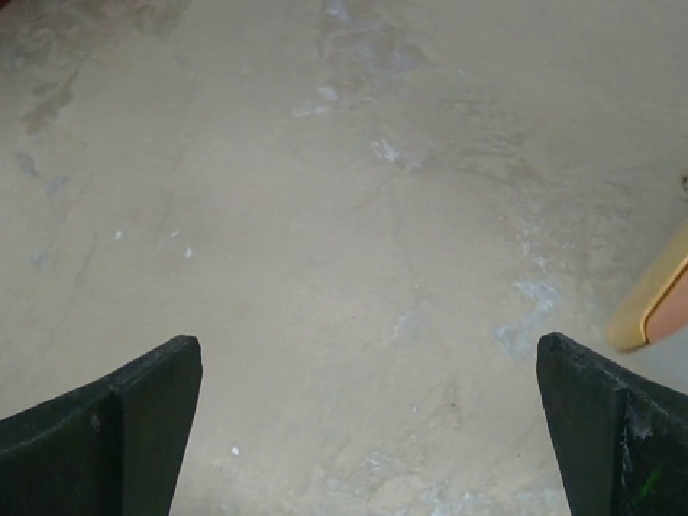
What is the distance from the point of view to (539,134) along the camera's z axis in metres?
0.416

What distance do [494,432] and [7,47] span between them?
57.2 cm

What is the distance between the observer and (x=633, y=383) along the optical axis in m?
0.103

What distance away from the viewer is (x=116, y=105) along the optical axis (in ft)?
1.725

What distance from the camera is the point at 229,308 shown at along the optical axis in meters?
0.461

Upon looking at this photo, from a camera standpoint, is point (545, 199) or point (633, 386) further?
point (545, 199)

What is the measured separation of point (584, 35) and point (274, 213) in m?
0.272

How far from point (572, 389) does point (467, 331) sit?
29.0 centimetres

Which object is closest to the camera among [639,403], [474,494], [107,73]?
[639,403]

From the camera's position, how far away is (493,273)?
1.338ft

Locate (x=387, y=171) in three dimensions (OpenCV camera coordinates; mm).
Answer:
(34, -66, 444)

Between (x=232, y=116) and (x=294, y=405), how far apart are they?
245 mm

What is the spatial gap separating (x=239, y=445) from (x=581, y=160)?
334 millimetres

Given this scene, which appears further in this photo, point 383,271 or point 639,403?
point 383,271

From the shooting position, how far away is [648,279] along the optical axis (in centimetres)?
27.0

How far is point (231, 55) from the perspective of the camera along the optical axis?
0.501 m

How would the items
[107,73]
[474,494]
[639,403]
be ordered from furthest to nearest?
[107,73]
[474,494]
[639,403]

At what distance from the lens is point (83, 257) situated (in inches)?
19.99

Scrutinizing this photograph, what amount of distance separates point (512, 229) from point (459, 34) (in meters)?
0.162

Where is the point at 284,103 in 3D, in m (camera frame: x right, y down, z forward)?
(-0.049, -0.127, 0.479)

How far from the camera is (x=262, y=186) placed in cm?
47.1

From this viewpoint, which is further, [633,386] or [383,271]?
[383,271]

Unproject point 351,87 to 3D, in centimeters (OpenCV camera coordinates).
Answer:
(0.6, -13.7, 46.5)
